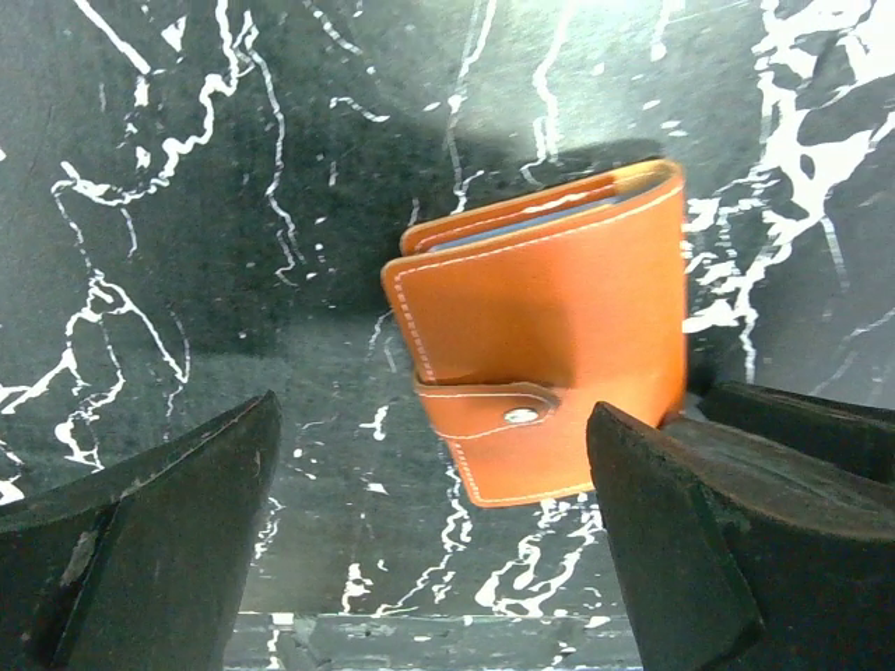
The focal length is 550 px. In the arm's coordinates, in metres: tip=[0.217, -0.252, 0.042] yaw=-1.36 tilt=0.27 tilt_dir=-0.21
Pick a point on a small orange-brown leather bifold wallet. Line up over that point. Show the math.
Small orange-brown leather bifold wallet: pixel (539, 306)
Going straight down, the gripper lands at: (428, 394)
Offset right in the picture: about 0.028 m
Offset up in the picture: about 0.028 m
Picture right, in the arm's axes = (cos(yaw), sin(yaw)) = (cos(-1.36), sin(-1.36)) = (0.209, -0.978)
Picture up, in the arm's axes = (-sin(yaw), cos(yaw)) = (0.978, 0.209)
Move = offset right * picture right + offset up * picture up = 0.028 * (0.209, -0.978) + 0.028 * (0.978, 0.209) = (0.033, -0.022) m
Goal = tip + move = (0.217, -0.252) + (0.033, -0.022) = (0.250, -0.274) m
Length of the move = sqrt(0.033^2 + (-0.022)^2) = 0.040 m
Lined up before moving (within 0.02 m)? 0.040 >= 0.02, so no
